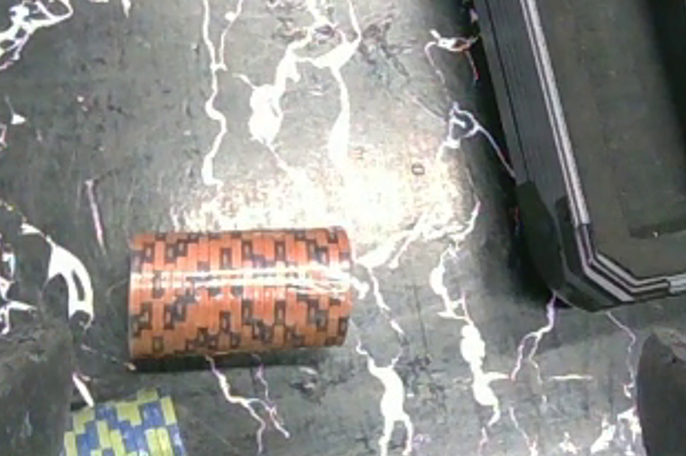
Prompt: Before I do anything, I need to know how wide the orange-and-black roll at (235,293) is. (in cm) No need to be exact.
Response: 4

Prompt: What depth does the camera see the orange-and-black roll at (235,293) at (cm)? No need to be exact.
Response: 29

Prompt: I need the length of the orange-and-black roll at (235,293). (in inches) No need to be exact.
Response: 3

